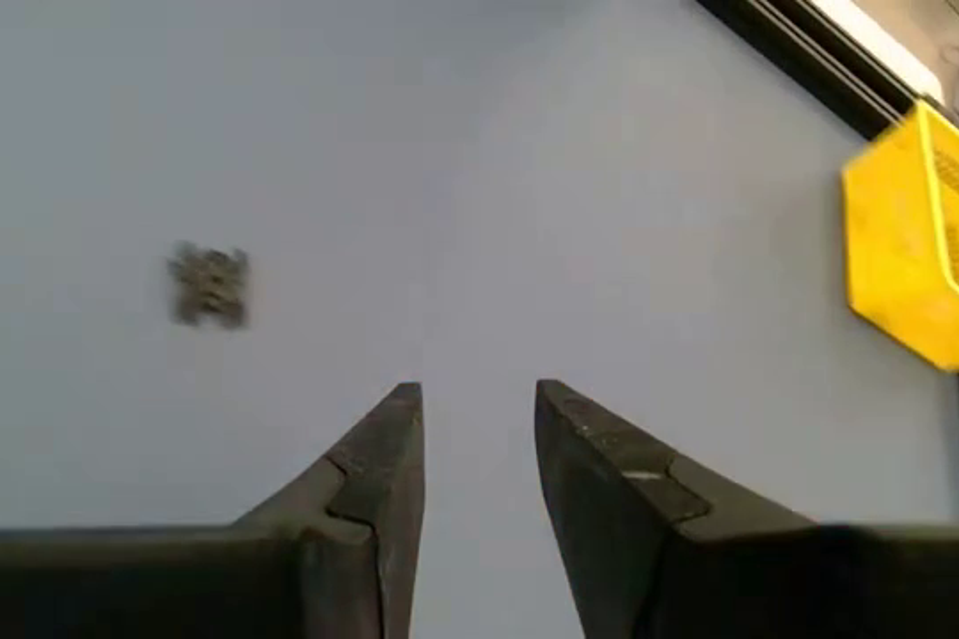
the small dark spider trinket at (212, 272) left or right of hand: left
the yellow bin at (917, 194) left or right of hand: right
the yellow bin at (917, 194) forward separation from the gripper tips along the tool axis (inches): 10.0
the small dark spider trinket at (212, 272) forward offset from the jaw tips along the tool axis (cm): 9.5
